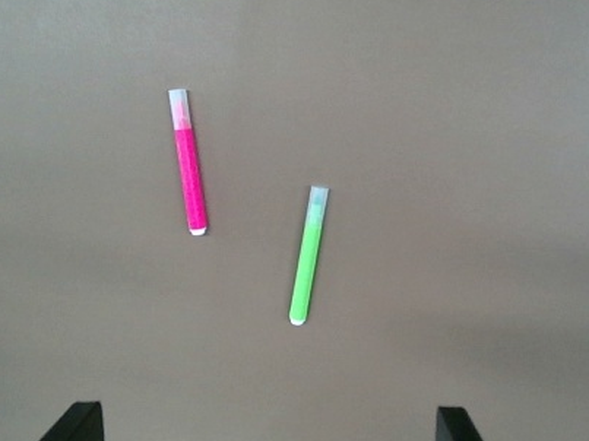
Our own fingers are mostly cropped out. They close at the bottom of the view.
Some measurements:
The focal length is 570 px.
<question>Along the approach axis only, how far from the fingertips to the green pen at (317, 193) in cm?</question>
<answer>35.3 centimeters</answer>
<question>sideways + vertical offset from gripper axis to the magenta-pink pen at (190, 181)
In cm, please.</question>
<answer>left by 9.7 centimeters / up by 4.8 centimeters</answer>
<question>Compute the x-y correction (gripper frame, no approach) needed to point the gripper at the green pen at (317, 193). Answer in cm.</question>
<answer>right by 1.8 centimeters / up by 3.8 centimeters</answer>
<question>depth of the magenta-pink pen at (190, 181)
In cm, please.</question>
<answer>51.1 centimeters</answer>
